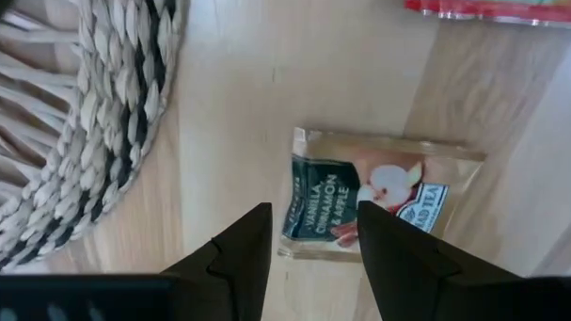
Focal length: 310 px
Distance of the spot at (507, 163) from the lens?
around 0.116 m

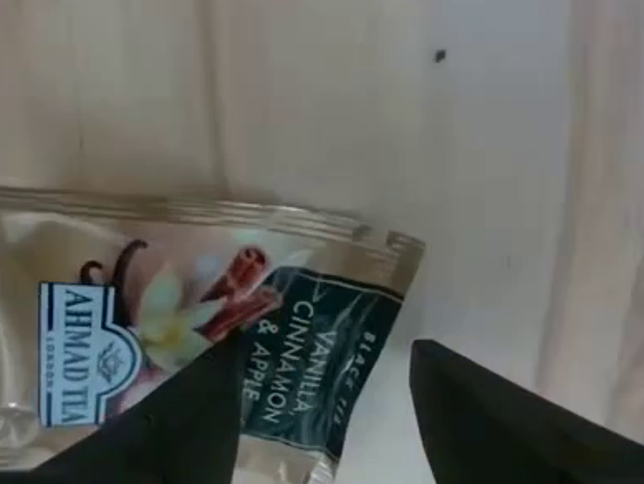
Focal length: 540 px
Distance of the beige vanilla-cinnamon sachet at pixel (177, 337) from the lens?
around 0.092 m

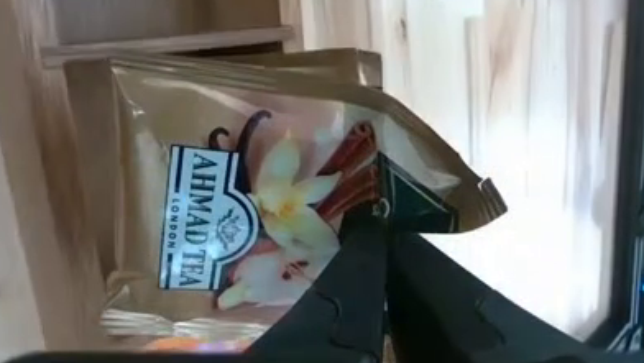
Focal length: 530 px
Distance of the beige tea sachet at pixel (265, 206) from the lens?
around 0.111 m

